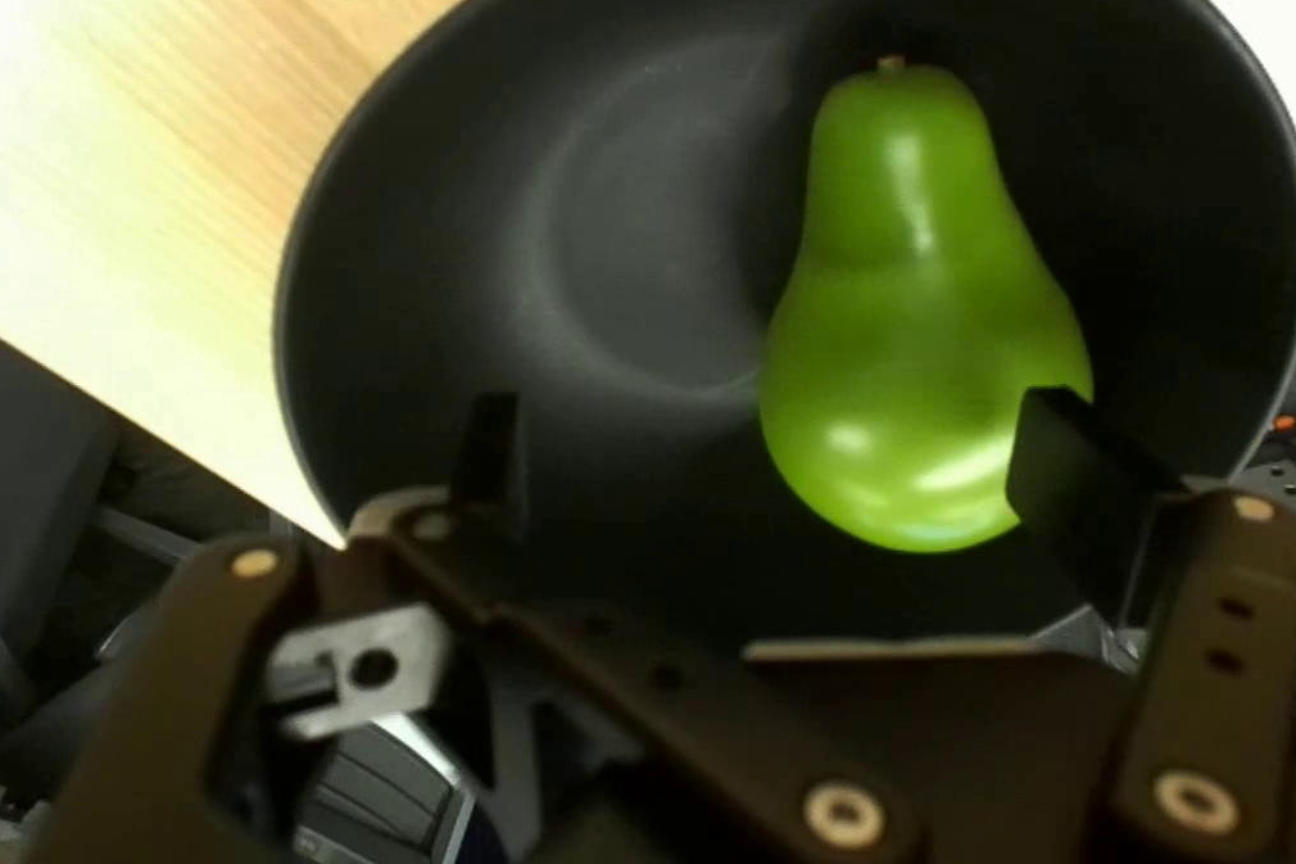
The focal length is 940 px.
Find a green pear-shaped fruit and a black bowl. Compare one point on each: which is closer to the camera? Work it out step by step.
Green pear-shaped fruit: pixel (924, 326), depth: about 17.0 cm
Black bowl: pixel (542, 249), depth: about 20.7 cm
Compare the depths: 17.0 < 20.7
Answer: green pear-shaped fruit
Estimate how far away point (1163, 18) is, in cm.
13.2
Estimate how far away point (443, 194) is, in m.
0.177
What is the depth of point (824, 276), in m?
0.178
